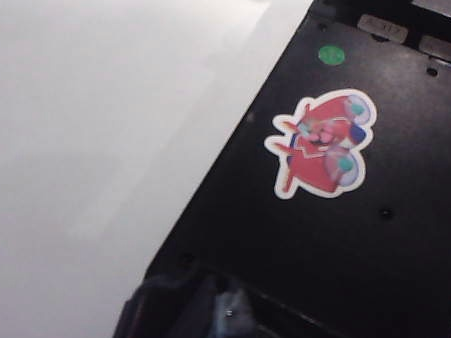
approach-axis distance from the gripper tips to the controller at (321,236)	3 cm.
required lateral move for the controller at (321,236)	Right.
